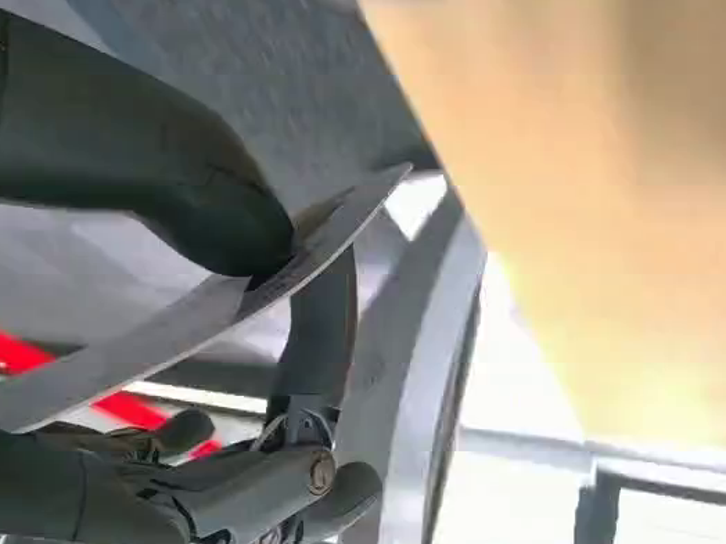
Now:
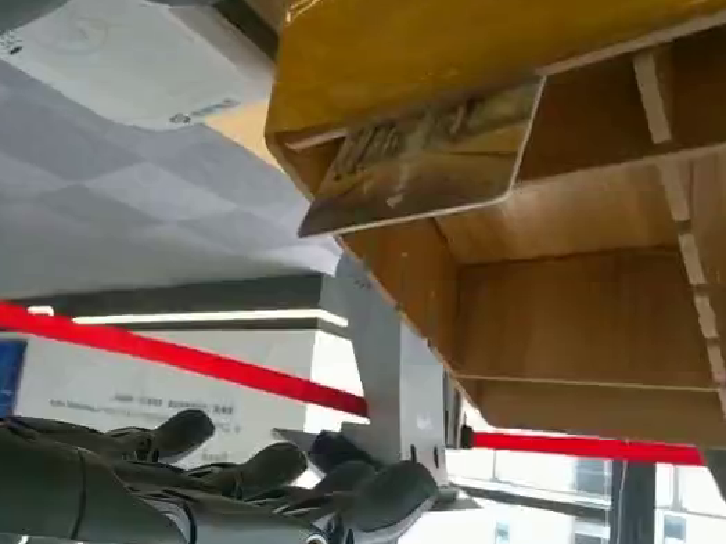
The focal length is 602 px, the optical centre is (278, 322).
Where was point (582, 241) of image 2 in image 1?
out of view
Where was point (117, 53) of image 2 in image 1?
out of view
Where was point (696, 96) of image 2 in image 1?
out of view
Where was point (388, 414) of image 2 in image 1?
[365, 534]
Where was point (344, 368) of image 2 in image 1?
hidden
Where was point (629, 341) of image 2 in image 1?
out of view
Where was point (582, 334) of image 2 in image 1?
out of view
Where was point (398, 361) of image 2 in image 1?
[383, 477]
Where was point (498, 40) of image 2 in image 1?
out of view
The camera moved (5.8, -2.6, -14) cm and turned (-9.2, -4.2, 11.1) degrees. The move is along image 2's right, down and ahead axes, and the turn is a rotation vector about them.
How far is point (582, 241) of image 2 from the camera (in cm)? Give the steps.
Match in image 1: out of view, so can't triangulate
Depth ≈ 23.1 cm
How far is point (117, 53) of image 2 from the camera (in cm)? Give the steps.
Match in image 1: out of view, so can't triangulate
Depth ≈ 21.3 cm
